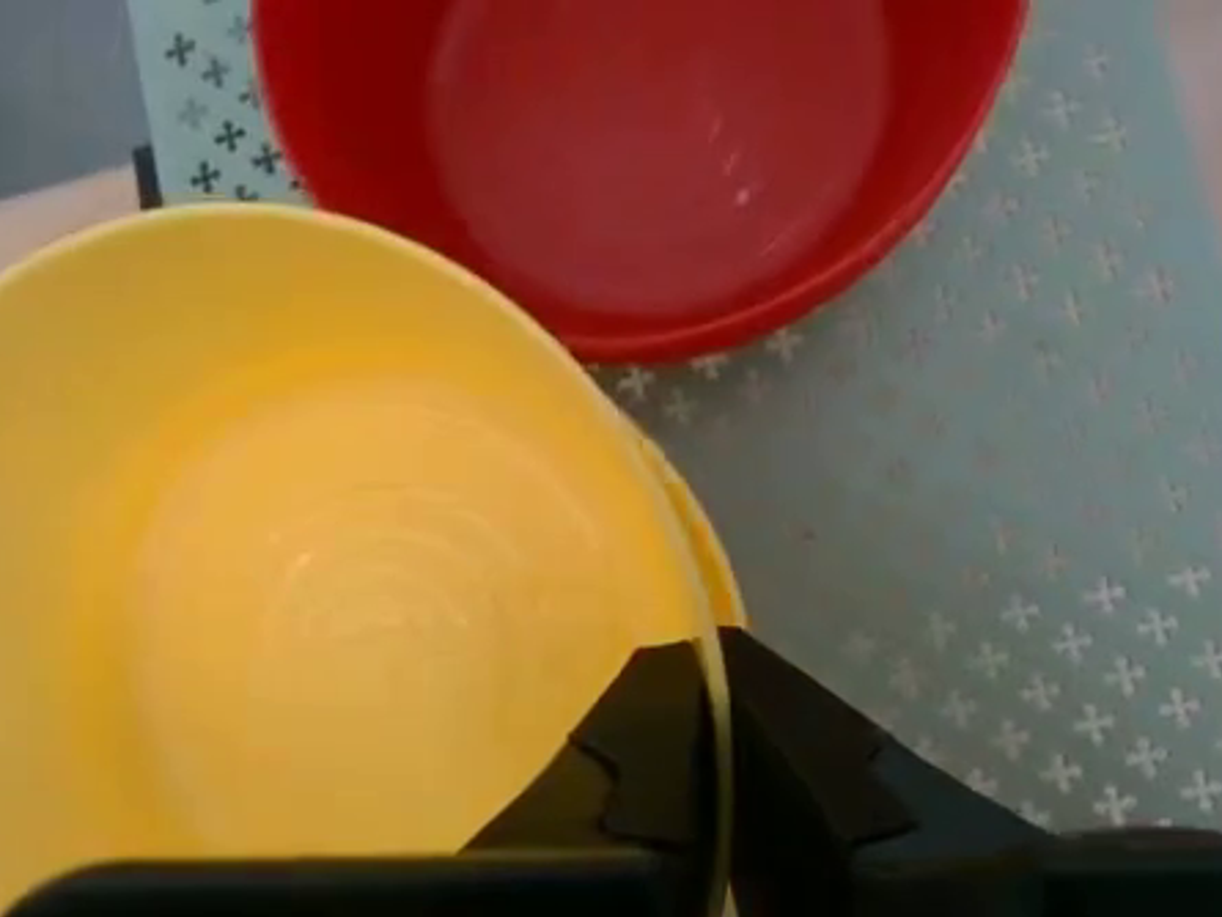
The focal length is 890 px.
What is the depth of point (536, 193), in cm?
18.2
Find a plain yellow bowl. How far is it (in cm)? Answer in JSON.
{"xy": [243, 605], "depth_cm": 13.8}
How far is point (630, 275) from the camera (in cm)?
17.7
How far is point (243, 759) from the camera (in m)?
0.14
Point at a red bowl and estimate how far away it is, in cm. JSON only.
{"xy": [638, 124], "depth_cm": 18.0}
